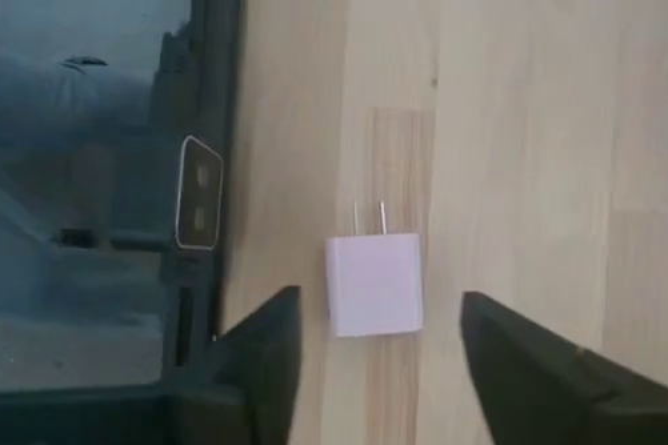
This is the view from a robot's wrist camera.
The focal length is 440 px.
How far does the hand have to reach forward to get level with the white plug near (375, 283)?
Approximately 2.8in.
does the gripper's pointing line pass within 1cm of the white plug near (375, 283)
No.
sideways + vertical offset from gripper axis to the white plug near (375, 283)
Left: 0.1in, down: 1.0in.
